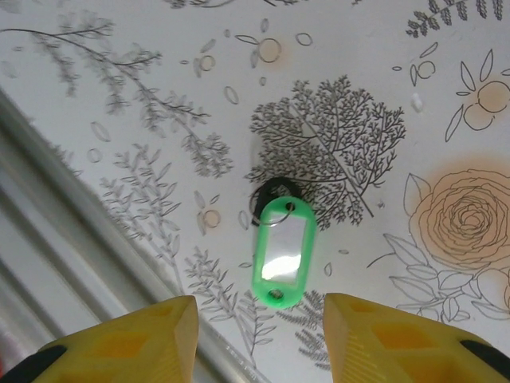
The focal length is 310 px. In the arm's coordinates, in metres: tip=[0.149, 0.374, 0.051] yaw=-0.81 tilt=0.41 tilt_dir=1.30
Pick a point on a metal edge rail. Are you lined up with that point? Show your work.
Metal edge rail: pixel (48, 231)
Where the gripper would land: (278, 271)
Error right in the image ≈ -0.117 m
Error up in the image ≈ 0.012 m
Image right, in the arm's axes = (cos(yaw), sin(yaw)) = (cos(-0.81), sin(-0.81)) = (0.689, -0.724)
Image up, in the arm's axes = (-sin(yaw), cos(yaw)) = (0.724, 0.689)
Move = error right × image right + error up × image up = -0.117 × (0.689, -0.724) + 0.012 × (0.724, 0.689) = (-0.072, 0.093) m
Goal = tip + move = (0.149, 0.374) + (-0.072, 0.093) = (0.077, 0.467) m
Distance to move = √((-0.072)² + 0.093²) = 0.118 m
Lined up (within 0.02 m)? 0.118 ≥ 0.02, so no
